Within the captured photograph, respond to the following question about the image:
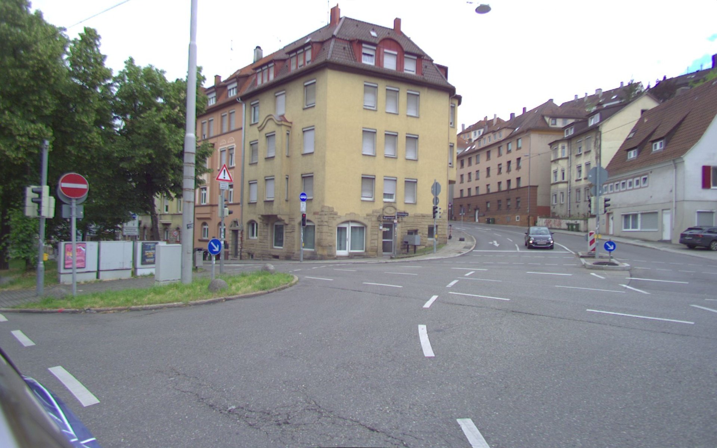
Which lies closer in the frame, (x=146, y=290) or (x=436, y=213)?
(x=146, y=290)

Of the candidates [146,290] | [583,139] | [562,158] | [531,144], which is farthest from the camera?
[531,144]

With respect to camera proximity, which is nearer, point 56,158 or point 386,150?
point 56,158

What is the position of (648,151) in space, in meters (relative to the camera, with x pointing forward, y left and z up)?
(31.98, -25.39, 5.92)

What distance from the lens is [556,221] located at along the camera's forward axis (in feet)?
154

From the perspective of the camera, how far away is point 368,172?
26.4 m

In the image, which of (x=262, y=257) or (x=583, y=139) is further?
(x=583, y=139)

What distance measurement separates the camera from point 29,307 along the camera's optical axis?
8678 mm

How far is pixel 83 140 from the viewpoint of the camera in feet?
50.4

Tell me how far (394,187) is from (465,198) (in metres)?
48.7

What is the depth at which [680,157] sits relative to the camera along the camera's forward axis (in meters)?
26.8

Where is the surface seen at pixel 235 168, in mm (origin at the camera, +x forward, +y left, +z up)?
(32709, 10328, 4638)

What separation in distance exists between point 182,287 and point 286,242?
17.3 meters

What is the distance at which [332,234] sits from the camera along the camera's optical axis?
25.3 meters

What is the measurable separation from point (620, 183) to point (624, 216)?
118 inches

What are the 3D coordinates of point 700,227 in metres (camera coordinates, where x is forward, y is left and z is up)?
(23.66, -22.03, -0.29)

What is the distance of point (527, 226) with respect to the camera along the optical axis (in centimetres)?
5410

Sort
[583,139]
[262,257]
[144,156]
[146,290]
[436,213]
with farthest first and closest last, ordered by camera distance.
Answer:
[583,139] → [262,257] → [436,213] → [144,156] → [146,290]

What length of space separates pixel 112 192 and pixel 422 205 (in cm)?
1970

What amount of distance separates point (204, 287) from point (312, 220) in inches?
603

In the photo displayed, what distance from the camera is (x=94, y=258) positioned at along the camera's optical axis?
553 inches

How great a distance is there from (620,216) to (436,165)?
19308 mm

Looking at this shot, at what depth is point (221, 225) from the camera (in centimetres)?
3452
